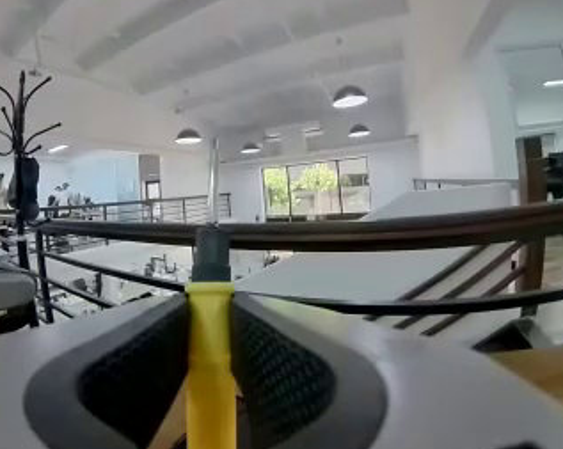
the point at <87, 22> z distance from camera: 2.71 m
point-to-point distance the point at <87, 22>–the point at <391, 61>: 5.79 m
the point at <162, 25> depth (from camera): 3.17 m
